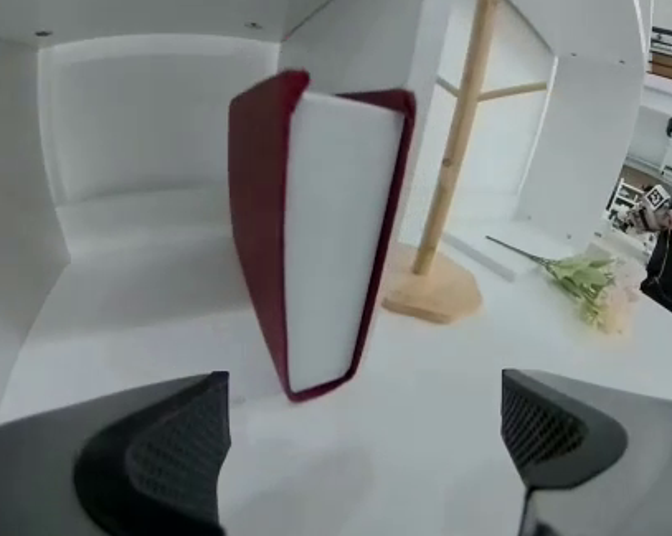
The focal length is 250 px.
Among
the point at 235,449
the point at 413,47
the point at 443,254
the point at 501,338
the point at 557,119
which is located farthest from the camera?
the point at 557,119

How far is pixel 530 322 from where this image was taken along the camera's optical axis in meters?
0.247

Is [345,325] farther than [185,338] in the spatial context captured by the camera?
No

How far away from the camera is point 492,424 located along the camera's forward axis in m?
0.145

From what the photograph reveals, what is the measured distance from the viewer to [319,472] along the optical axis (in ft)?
0.391

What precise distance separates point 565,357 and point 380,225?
274mm

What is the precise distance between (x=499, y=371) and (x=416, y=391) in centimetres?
8.7

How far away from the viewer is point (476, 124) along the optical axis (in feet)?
1.334

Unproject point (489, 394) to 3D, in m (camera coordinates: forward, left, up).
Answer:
(0.167, -0.122, -0.105)

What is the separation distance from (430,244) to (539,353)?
170 millimetres

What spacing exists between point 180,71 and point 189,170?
0.120m

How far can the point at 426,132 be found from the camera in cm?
36.0

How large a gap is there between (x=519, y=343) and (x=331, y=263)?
23.8cm

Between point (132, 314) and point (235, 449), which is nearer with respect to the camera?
point (235, 449)

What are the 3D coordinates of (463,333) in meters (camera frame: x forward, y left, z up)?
(0.226, -0.126, -0.067)

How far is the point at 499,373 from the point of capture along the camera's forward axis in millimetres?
185

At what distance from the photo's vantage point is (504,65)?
0.351 meters

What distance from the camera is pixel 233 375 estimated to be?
16.6 cm

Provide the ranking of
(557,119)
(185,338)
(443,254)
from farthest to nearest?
(557,119) > (443,254) > (185,338)

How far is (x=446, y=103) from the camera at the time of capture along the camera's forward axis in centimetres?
34.9

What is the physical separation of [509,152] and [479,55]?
46.1 cm

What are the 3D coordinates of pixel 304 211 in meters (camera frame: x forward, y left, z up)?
(0.091, 0.012, 0.021)

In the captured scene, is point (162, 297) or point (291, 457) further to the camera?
point (162, 297)
